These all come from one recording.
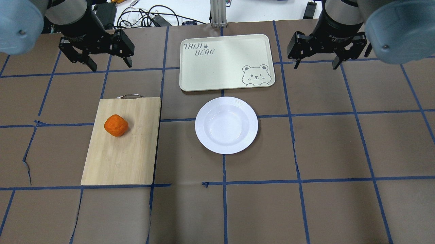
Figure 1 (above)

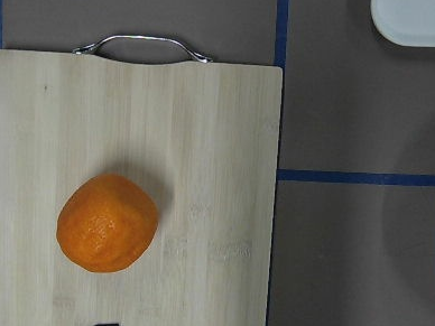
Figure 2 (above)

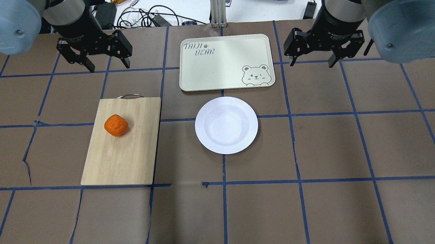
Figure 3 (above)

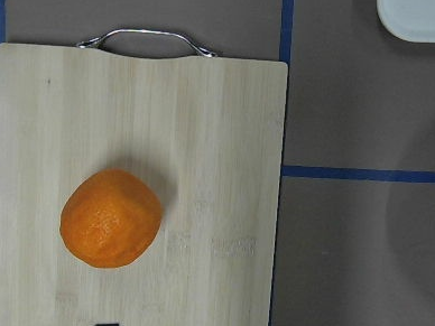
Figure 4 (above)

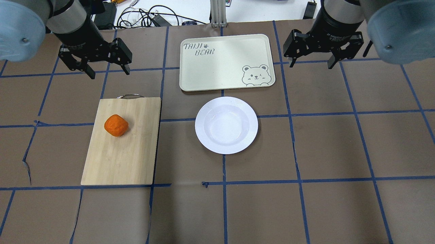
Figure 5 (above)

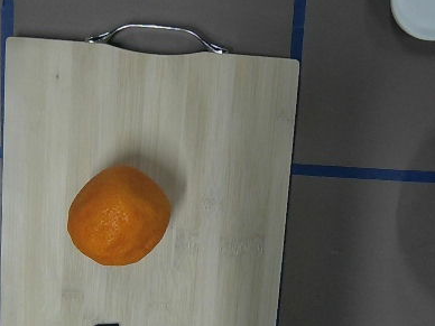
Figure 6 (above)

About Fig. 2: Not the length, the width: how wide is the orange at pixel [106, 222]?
approx. 7.6 cm

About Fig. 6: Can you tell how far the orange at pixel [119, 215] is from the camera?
approx. 38.1 cm

